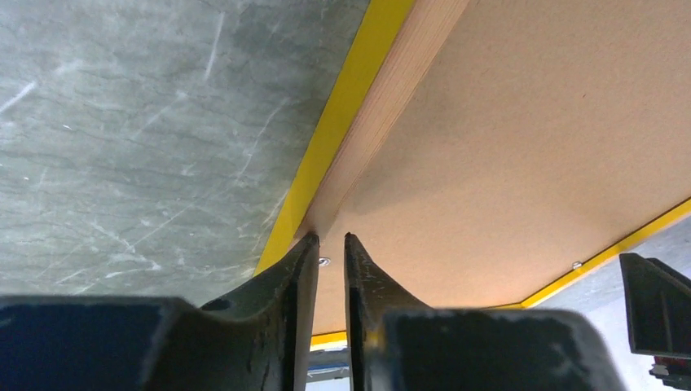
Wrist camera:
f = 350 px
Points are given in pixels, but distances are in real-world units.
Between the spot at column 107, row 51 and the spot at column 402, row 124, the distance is 9 cm.
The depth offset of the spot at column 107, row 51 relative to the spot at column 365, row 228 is -9 cm.
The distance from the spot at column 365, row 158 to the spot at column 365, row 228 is 6 cm.
